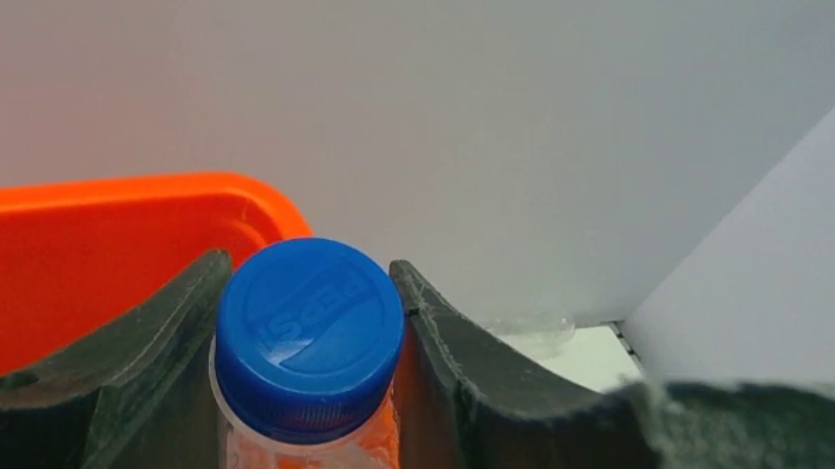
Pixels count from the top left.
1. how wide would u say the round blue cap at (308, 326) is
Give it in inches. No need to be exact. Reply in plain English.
Something like 1 inch.
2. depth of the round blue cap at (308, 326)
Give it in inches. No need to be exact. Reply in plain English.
It's roughly 4 inches from the lens.
